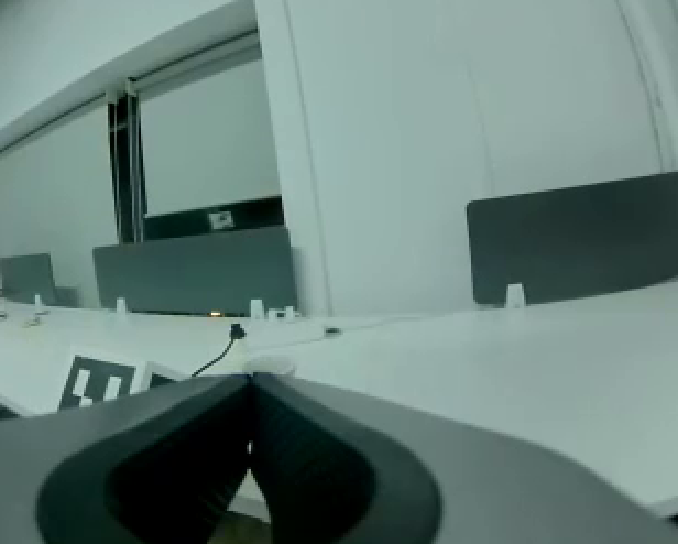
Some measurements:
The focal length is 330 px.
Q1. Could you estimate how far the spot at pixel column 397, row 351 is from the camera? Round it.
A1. approximately 64cm

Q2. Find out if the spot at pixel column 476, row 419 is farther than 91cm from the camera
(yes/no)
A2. no

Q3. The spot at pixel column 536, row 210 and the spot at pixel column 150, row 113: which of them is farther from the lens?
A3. the spot at pixel column 150, row 113

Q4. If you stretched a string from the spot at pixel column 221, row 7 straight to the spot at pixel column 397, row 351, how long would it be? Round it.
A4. approximately 114cm

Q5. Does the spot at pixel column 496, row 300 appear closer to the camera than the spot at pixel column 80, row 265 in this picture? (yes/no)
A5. yes

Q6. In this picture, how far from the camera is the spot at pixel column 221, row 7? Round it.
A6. approximately 85cm

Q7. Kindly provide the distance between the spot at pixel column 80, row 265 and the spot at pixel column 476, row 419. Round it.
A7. approximately 168cm

